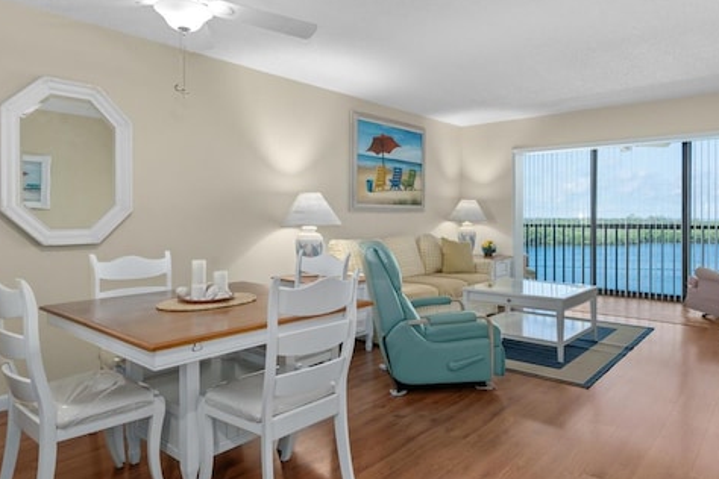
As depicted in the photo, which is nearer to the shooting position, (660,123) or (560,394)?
(560,394)

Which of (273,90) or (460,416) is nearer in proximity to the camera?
(460,416)

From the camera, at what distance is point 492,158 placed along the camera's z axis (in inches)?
265

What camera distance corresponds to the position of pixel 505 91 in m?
5.05

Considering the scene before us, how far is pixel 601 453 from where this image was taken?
2451 millimetres

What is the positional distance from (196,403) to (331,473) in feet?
2.32

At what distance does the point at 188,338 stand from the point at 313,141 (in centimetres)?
339

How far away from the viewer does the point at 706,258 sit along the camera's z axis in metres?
6.57

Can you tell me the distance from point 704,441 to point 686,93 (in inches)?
151

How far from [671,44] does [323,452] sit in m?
3.66

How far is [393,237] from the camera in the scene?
18.8ft

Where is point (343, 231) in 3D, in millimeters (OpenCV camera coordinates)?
(-156, -92, 5347)

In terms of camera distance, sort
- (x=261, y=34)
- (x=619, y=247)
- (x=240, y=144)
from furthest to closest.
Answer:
(x=619, y=247)
(x=240, y=144)
(x=261, y=34)

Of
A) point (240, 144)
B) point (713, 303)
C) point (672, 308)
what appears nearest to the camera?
point (240, 144)

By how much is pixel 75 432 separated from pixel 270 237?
2.79 metres

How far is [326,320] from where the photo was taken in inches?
88.9

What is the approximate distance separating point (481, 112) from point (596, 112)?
1.32m

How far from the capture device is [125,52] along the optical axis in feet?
11.9

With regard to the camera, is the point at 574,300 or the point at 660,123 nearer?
the point at 574,300

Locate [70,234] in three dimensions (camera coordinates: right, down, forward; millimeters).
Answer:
(-1847, -38, 3401)

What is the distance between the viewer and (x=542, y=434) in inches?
106

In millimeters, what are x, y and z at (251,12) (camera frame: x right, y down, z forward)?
(-525, -1110, 2504)

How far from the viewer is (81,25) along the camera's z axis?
341 centimetres
